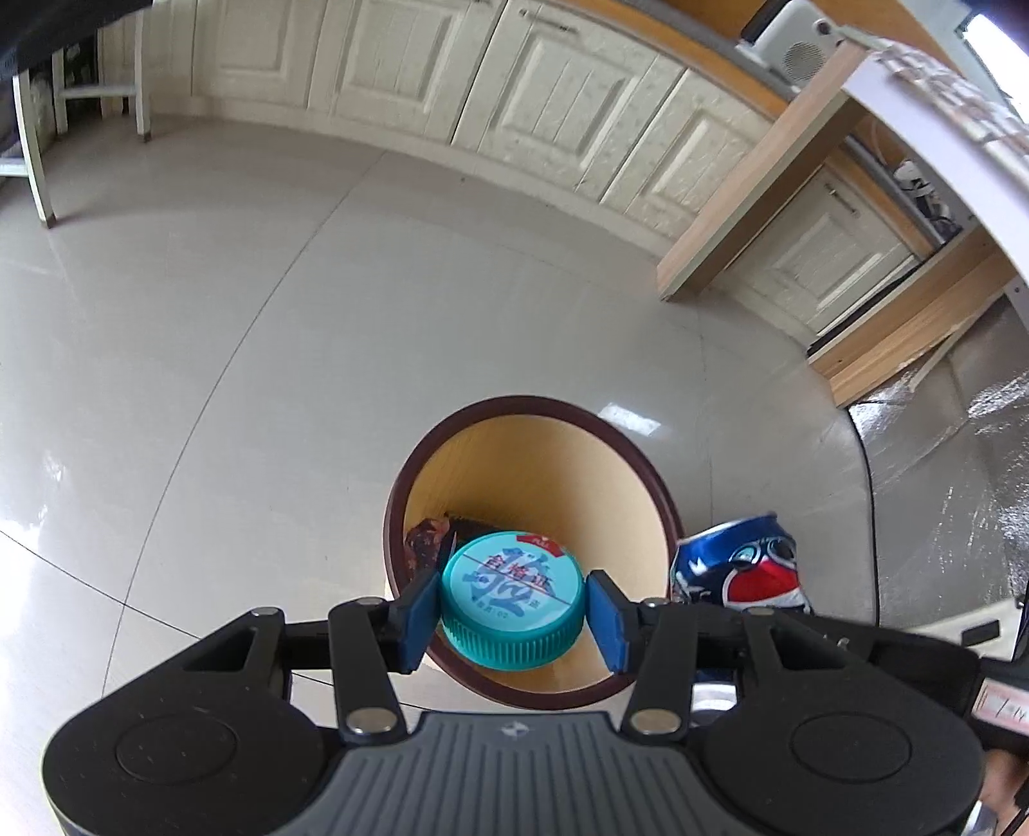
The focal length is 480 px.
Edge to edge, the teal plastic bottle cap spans 4.1 centimeters.
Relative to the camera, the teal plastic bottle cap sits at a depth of 13.1 centimeters.
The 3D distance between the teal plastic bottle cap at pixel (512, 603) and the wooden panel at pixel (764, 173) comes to 88.0 centimeters.
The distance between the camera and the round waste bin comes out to 34.3 centimeters.
